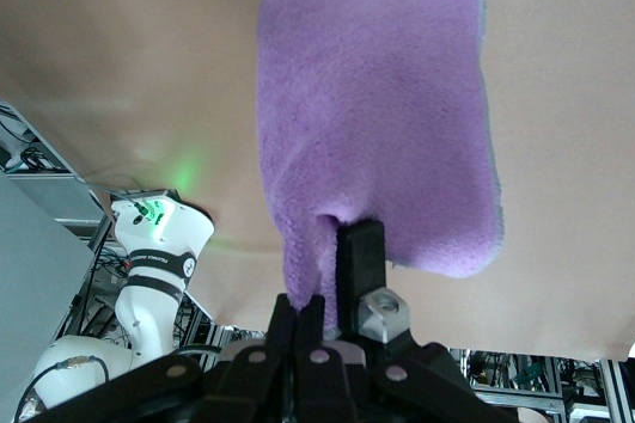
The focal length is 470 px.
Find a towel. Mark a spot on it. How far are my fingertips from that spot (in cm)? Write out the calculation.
Where the fingertips would meet: at (299, 339), depth ≈ 16.4 cm
Towel: at (374, 129), depth ≈ 17.9 cm
Forward = object depth − fingertip depth = 17.9 − 16.4 = 1.5 cm
Right of the fingertips ≈ 2.8 cm
Down from the fingertips ≈ -7.5 cm
Straight-line distance = √(forward² + right² + down²) = √(1.5² + 2.8² + (-7.5)²) = 8.1 cm
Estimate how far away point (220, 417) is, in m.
0.089
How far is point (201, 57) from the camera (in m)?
0.628
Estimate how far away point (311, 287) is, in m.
0.152
